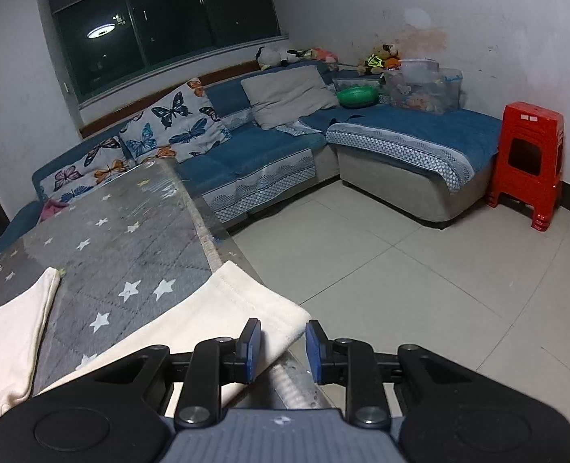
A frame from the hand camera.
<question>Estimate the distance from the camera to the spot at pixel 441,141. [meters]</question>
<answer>1.10</answer>
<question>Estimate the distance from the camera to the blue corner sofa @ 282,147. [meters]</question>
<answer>1.52</answer>
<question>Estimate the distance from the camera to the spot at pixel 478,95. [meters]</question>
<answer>1.33</answer>
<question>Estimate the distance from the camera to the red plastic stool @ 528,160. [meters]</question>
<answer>0.97</answer>
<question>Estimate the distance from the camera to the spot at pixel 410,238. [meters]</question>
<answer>1.21</answer>
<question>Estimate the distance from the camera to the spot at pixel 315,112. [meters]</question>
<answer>1.87</answer>
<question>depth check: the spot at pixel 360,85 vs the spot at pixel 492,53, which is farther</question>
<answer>spot at pixel 360,85</answer>
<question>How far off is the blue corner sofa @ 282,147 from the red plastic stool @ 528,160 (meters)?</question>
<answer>1.22</answer>
